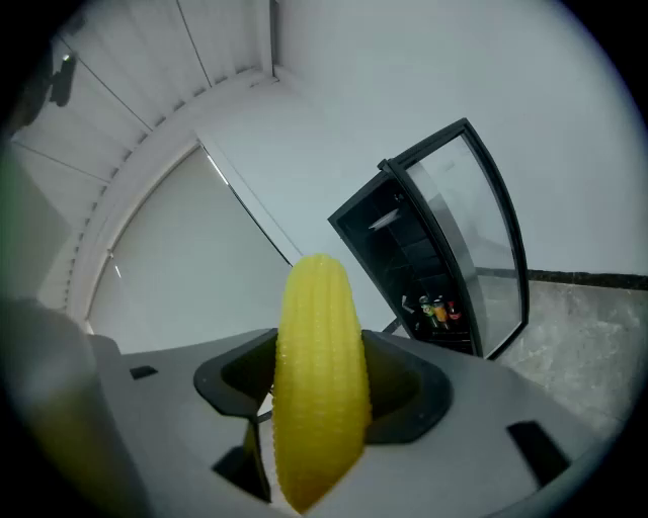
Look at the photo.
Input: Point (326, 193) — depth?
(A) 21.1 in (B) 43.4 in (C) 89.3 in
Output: (B)
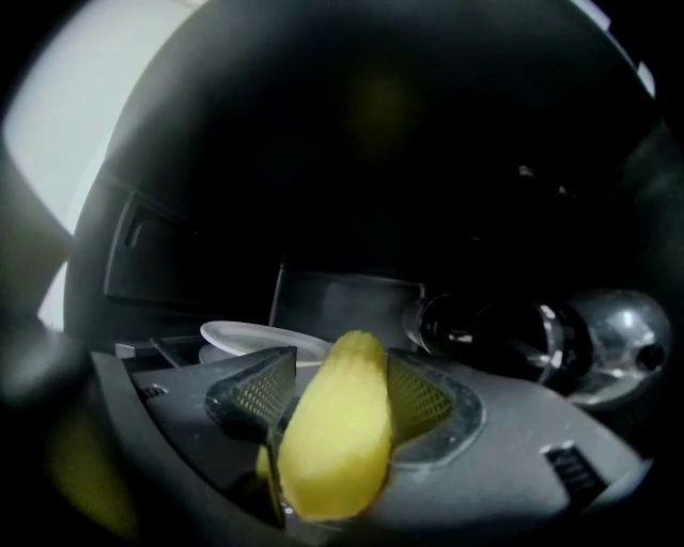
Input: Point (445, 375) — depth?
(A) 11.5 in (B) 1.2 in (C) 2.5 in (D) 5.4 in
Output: (C)
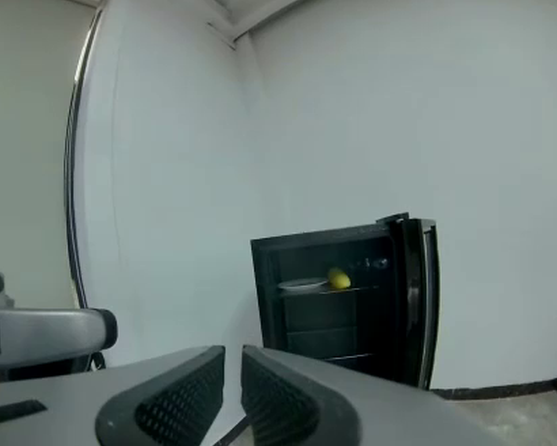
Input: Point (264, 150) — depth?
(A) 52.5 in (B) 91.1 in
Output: (A)
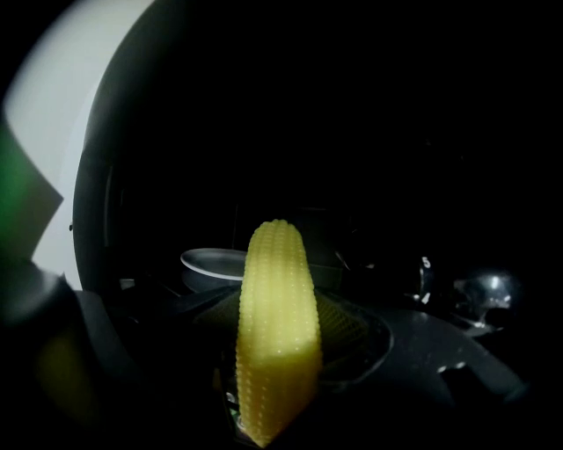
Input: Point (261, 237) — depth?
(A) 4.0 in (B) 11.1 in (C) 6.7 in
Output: (A)
